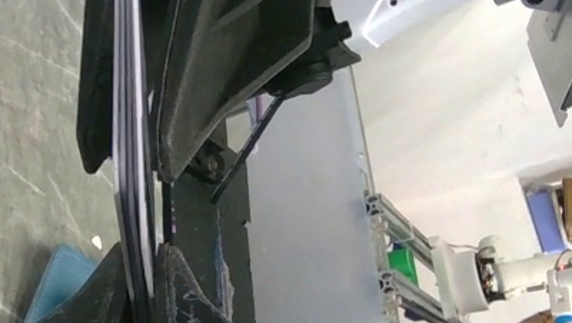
the surface at x=252, y=70 → the surface at x=381, y=105 length - 159.3 cm.
the surface at x=421, y=237 → the surface at x=87, y=317 length - 107.7 cm.
the surface at x=402, y=192 → the surface at x=45, y=0 length - 214.5 cm.
camera depth of the surface at x=421, y=237 - 113.0 cm.
